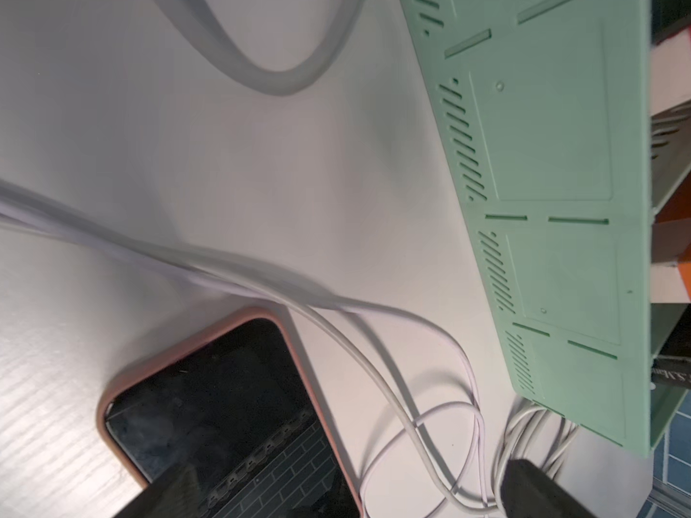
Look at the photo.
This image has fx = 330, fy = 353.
Which has the larger depth value, the spot at pixel column 581, row 228 or the spot at pixel column 550, row 298? Return JSON.
Answer:
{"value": "spot at pixel column 550, row 298"}
how far the spot at pixel column 554, row 345 from the spot at pixel column 470, row 463
(Unit: centimetres) Return JSON.
Answer:
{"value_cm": 12.0}
Identify the one closer to the camera: the spot at pixel column 240, row 378 or the spot at pixel column 103, row 205. Return JSON.
Answer:
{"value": "spot at pixel column 103, row 205"}
Who's farther from the camera here, the spot at pixel column 470, row 463 or the spot at pixel column 554, row 345? Return JSON.
Answer:
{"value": "spot at pixel column 470, row 463"}
